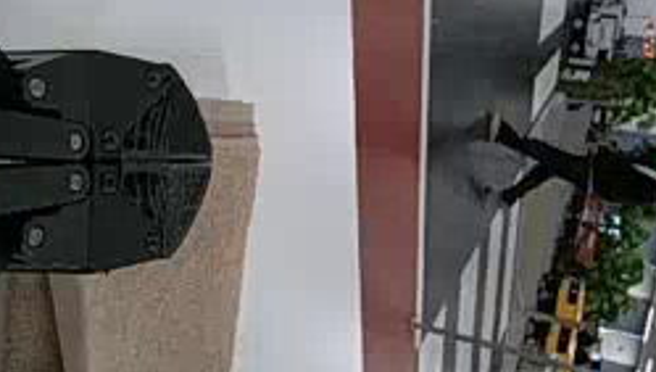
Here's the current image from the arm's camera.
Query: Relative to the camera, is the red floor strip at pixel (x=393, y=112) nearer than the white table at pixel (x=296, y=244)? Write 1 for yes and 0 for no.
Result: 0
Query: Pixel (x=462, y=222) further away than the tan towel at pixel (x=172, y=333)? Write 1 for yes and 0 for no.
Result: 1
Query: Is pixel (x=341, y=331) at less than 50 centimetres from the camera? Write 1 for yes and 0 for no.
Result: 0
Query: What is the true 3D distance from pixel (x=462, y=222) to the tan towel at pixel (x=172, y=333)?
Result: The estimated distance from the tan towel at pixel (x=172, y=333) to pixel (x=462, y=222) is 4196 millimetres.
